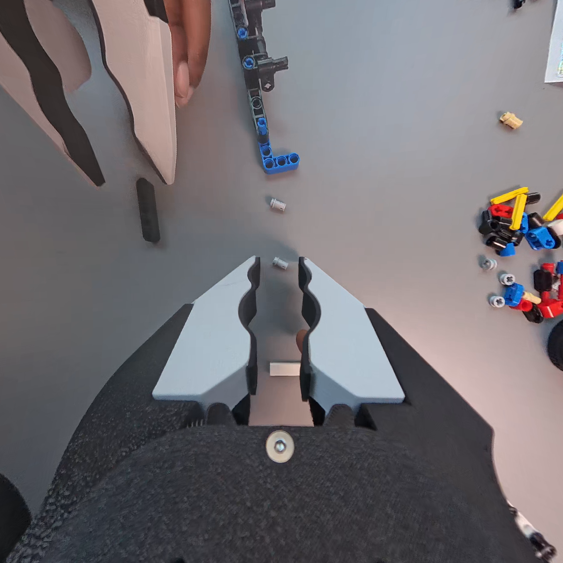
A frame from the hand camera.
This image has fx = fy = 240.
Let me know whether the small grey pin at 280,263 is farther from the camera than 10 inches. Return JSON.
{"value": false}
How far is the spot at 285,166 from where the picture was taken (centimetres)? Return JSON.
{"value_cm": 14.8}
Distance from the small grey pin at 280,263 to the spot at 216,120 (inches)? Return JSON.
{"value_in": 4.0}
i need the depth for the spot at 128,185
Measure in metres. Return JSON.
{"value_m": 0.155}
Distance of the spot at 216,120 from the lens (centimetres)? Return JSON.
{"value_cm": 15.4}
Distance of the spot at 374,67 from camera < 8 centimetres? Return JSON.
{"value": false}
